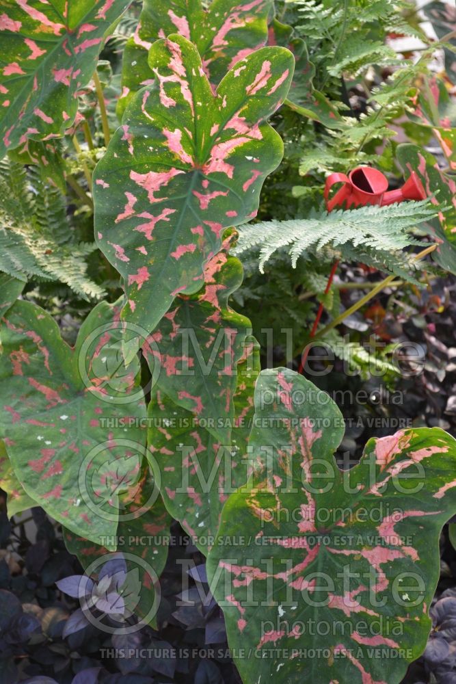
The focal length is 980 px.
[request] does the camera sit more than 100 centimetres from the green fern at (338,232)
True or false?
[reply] False
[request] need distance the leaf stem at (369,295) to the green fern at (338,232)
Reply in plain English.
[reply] It comes to 21.7 centimetres.
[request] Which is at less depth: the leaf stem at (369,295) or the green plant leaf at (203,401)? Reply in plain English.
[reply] It's the green plant leaf.
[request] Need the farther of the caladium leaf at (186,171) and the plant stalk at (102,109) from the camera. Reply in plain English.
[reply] The plant stalk lies farther out.
